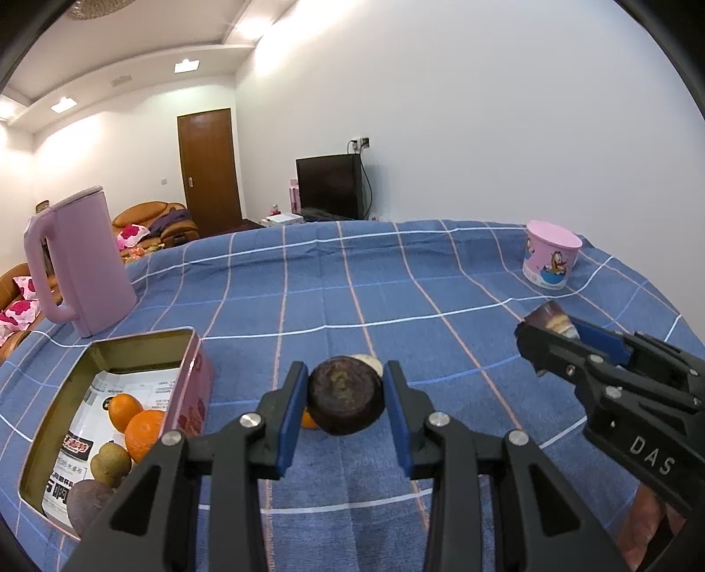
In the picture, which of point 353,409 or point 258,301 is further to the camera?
point 258,301

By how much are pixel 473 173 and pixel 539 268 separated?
3.032 ft

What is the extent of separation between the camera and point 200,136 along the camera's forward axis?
10.290 feet

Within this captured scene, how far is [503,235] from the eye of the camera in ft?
1.346

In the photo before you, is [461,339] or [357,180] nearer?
[461,339]

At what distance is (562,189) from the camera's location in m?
0.712

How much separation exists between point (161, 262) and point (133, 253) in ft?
7.829

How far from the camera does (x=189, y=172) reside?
327.6 centimetres

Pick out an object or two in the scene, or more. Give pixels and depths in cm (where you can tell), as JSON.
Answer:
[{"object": "dark round fruit", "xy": [346, 396], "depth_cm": 11.2}, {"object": "open pink tin", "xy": [190, 379], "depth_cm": 16.9}, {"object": "pink kettle", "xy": [82, 264]}, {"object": "purple fruit", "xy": [88, 502]}, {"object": "brown-green fruit", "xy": [110, 462]}]

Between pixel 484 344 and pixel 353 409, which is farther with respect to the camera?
pixel 484 344

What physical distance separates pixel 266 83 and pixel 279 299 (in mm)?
3234

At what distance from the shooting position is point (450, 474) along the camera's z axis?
5.4 centimetres

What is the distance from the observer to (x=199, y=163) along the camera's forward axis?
10.899 feet

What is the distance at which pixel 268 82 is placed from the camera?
220.8 cm

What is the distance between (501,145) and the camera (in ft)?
2.819

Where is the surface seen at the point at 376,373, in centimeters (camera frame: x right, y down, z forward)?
(1.4, 3.3, 12.0)

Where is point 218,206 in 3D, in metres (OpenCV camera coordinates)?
(-2.023, -1.511, 3.789)

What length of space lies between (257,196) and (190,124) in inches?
68.48
